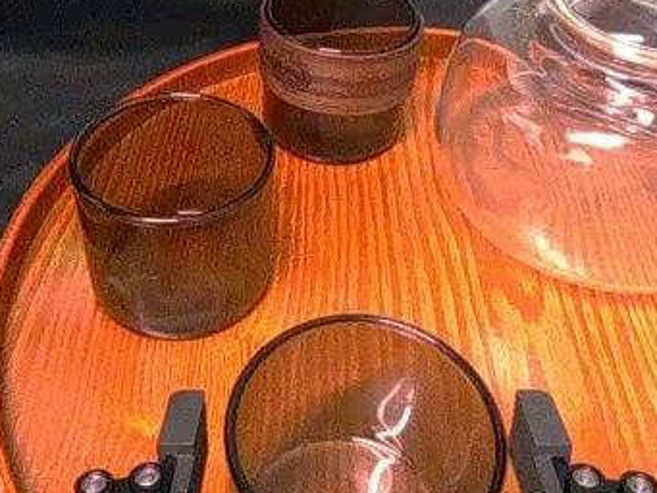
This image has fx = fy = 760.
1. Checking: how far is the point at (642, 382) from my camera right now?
approximately 26.7 cm
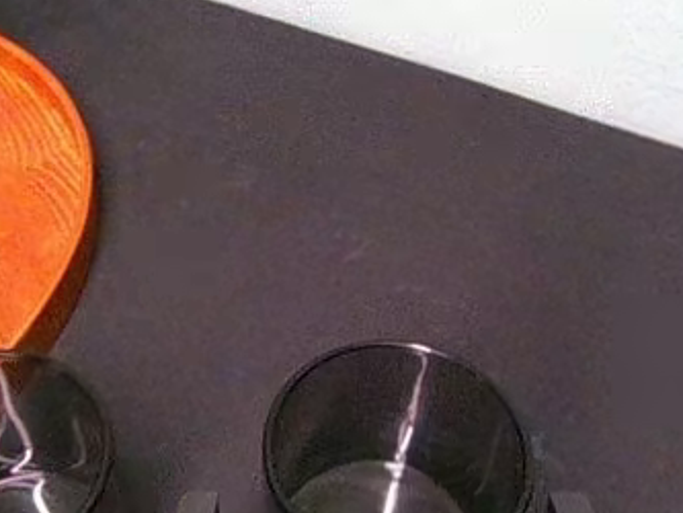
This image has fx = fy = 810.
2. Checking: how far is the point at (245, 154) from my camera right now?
approximately 37.3 cm
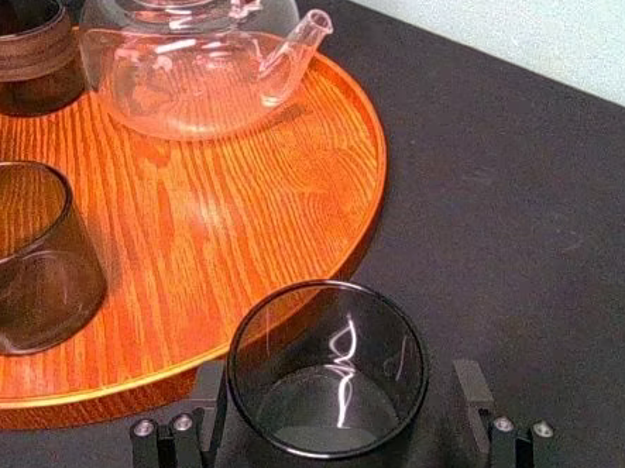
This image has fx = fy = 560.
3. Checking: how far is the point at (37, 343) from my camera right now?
approximately 24.6 cm
